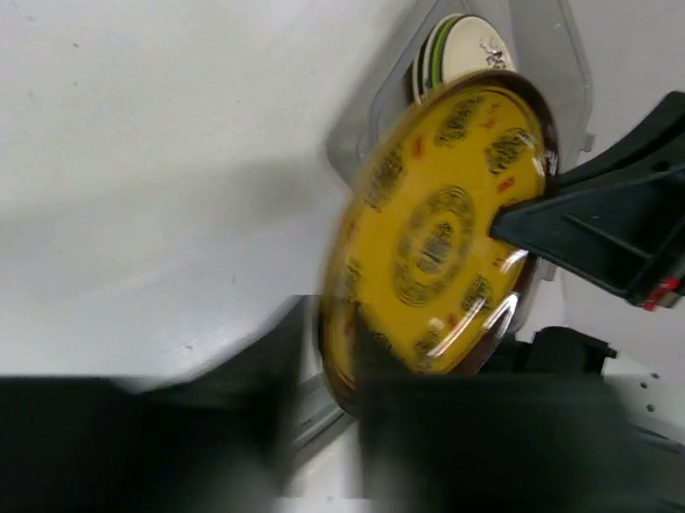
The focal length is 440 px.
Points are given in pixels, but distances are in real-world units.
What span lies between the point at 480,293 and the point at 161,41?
0.860ft

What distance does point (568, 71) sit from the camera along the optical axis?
0.633 m

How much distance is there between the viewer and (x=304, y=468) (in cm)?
38.0

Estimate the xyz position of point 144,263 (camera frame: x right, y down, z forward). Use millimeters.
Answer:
(-130, 5, 290)

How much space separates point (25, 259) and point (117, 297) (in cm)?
5.4

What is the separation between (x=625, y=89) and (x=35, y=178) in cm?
70.9

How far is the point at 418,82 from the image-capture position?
1.502 ft

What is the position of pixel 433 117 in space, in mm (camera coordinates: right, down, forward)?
(32, -50, 158)

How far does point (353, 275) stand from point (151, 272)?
0.611 ft

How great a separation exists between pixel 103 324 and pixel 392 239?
201 millimetres

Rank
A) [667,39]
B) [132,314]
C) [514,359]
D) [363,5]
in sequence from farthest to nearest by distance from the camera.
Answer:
[667,39], [514,359], [363,5], [132,314]

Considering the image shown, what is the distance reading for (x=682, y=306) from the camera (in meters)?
0.657

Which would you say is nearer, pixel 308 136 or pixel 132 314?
pixel 132 314

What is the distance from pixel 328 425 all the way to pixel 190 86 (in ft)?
1.011

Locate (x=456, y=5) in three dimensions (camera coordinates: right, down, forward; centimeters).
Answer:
(14.2, -31.2, 54.5)

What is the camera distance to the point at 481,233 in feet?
0.716

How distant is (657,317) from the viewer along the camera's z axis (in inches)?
26.98

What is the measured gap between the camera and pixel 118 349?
10.98 inches

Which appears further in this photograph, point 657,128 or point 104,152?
point 104,152

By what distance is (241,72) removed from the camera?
0.339 metres

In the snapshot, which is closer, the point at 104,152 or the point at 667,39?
the point at 104,152

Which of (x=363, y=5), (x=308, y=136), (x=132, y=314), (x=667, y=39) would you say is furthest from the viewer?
(x=667, y=39)

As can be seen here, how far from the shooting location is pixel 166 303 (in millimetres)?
300
